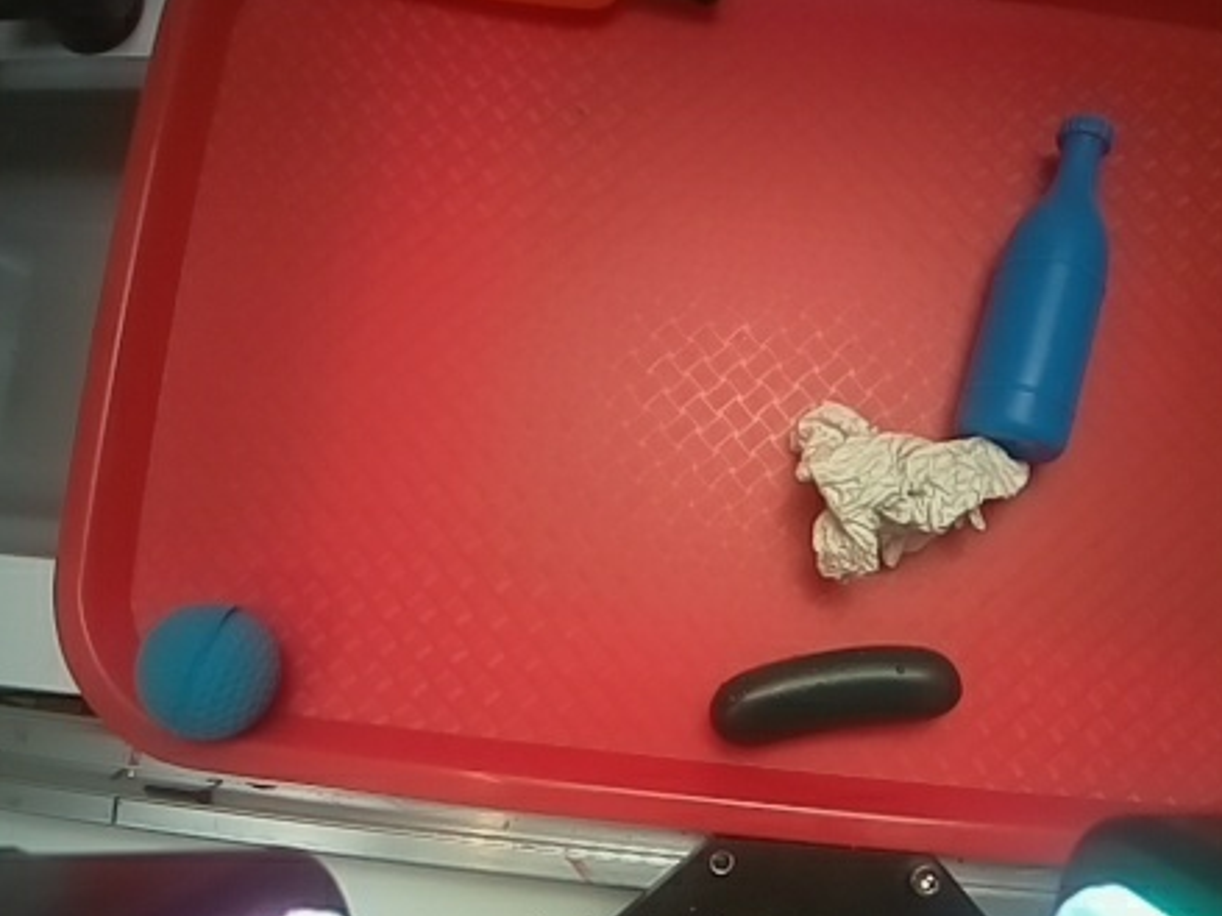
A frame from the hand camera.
Q: Calculate the distance from the bottle at (1045,310) to the tray at (533,304).
[A] 4.2 in
[B] 6.2 in
A: [B]
Q: Calculate the distance from the crumpled white paper wad at (897,480) to the light blue dimpled ball at (210,669).
[A] 4.0 in
[B] 8.0 in
A: [B]
Q: How far off is the bottle at (1045,310) from whoever took this picture?
[A] 6.9 in
[B] 10.4 in
A: [B]
Q: which one closer to camera, the tray at (533,304) or the crumpled white paper wad at (897,480)?
[A] the crumpled white paper wad
[B] the tray
A: [A]
Q: I'm about to grab the bottle at (1045,310). How wide is it?
[A] 1.3 in
[B] 2.0 in
A: [A]
Q: how wide would u say the light blue dimpled ball at (210,669) is
[A] 1.1 in
[B] 2.3 in
[C] 1.6 in
A: [C]
